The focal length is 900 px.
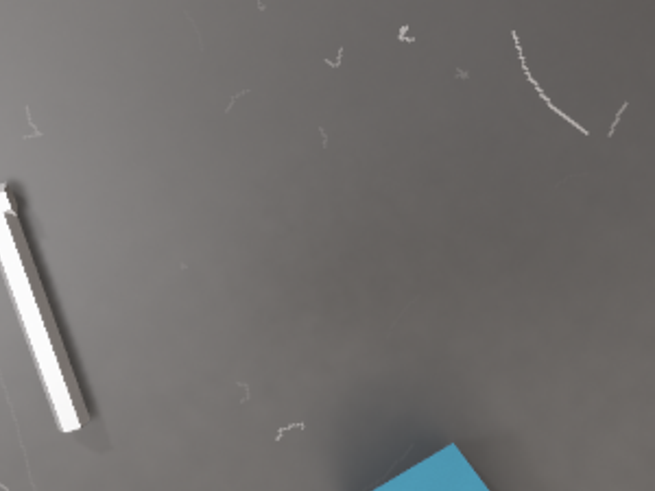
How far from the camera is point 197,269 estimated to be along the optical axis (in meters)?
0.23

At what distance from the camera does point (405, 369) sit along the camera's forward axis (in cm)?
24.3

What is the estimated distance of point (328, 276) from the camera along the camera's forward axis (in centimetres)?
23.7

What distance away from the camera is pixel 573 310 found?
0.808 ft

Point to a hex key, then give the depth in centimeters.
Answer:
(18, 282), 22.0 centimeters

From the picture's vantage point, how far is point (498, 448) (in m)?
0.25

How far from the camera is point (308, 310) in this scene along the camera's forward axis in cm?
23.8

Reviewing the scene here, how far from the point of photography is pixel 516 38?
0.23 m
